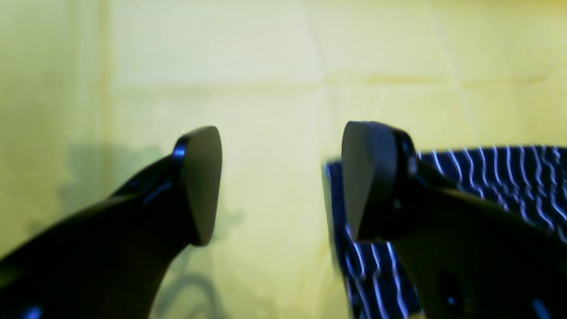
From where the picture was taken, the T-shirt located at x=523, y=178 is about 15 in away.
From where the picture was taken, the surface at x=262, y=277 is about 11 in away.
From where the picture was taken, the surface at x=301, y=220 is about 12 in away.
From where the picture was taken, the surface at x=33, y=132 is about 10 in away.
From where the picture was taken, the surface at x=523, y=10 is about 19 in away.
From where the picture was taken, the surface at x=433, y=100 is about 15 in away.
